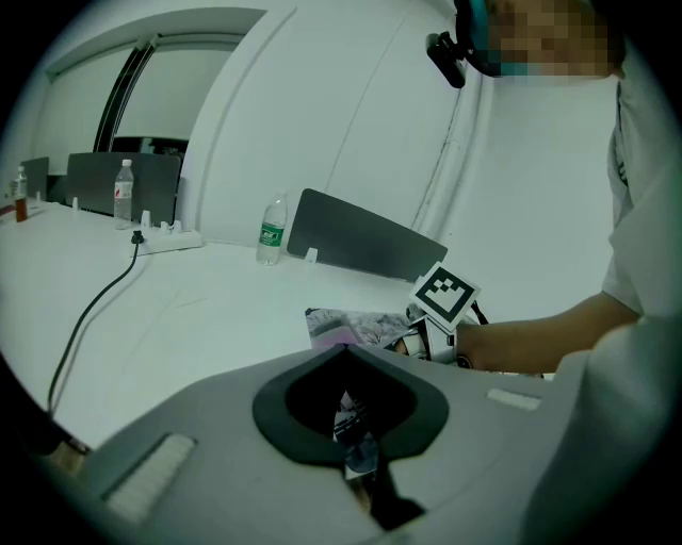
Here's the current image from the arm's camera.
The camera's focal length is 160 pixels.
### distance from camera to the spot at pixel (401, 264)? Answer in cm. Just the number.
74.1

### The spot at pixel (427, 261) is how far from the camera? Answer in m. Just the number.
0.785

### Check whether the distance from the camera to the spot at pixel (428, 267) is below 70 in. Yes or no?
Yes.

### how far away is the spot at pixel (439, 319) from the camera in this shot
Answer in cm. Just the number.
15.0

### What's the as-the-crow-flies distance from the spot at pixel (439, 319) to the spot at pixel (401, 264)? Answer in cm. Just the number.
62.1

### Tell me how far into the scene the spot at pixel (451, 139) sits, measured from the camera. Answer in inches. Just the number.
23.6

